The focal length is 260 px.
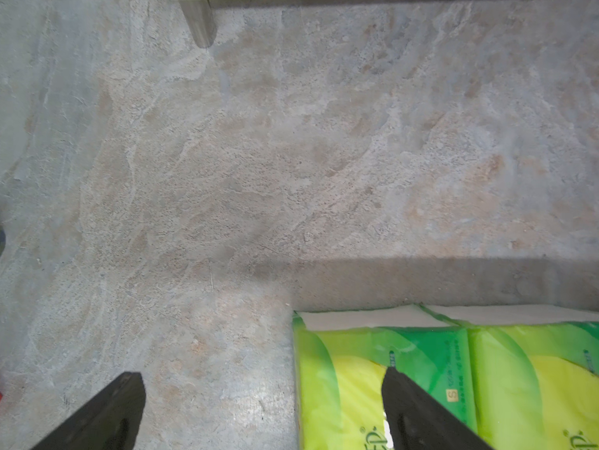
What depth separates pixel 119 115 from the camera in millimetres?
216

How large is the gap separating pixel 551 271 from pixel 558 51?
165 millimetres

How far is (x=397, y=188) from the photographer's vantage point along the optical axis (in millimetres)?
224

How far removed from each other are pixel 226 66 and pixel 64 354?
26.8 cm

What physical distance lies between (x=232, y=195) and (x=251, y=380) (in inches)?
5.50

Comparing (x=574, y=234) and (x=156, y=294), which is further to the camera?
(x=574, y=234)

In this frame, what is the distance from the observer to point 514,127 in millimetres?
235

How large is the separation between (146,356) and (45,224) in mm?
141

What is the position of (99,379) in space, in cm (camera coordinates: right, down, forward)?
(-16.4, 11.9, 19.2)

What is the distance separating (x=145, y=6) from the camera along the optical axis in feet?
0.74

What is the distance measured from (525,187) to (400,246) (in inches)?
4.18

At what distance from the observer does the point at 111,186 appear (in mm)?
209

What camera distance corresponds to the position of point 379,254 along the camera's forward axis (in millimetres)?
218

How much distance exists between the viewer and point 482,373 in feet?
0.50

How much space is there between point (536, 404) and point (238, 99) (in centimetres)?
26.7

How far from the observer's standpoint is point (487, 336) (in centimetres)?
15.3

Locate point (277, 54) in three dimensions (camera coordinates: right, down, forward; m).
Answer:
(-0.021, -0.138, 0.230)

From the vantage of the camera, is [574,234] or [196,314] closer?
[196,314]

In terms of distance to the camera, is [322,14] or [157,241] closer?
[157,241]

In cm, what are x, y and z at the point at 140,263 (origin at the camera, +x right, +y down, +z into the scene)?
(-13.5, 3.0, 20.4)

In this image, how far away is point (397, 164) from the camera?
0.742 ft
